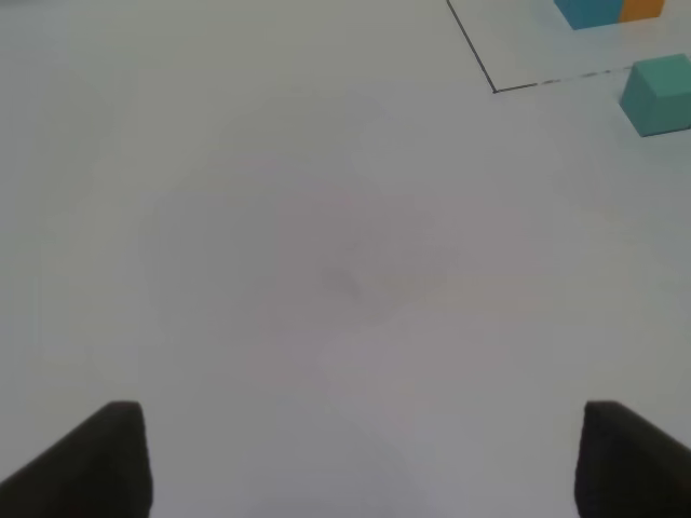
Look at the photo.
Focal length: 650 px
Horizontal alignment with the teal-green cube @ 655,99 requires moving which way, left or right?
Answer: right
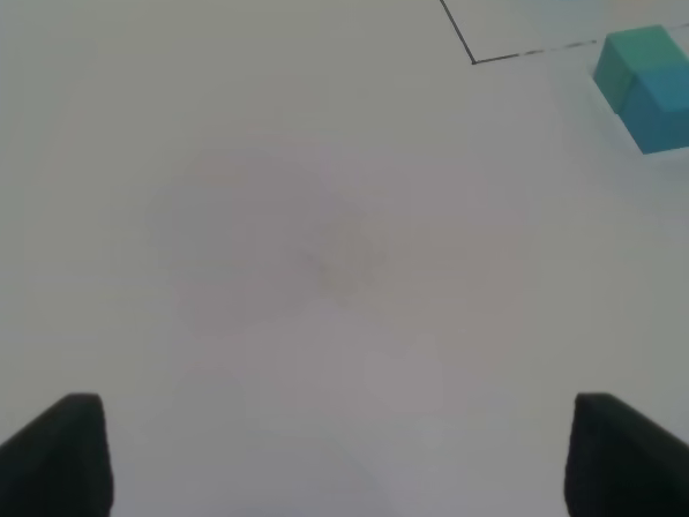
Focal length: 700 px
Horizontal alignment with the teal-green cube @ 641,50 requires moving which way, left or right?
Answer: right
